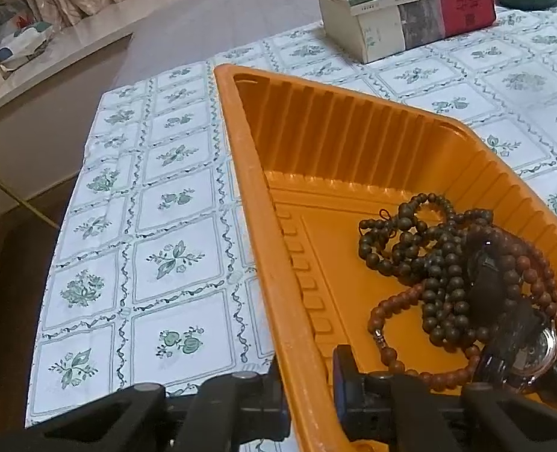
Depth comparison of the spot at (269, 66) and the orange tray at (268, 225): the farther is the spot at (269, 66).
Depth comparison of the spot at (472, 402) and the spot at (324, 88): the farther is the spot at (324, 88).
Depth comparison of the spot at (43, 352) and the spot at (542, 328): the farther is the spot at (43, 352).
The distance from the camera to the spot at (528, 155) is 34.0 cm.
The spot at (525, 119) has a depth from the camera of 37.4 cm.
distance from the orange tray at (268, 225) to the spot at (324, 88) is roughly 16.9 cm
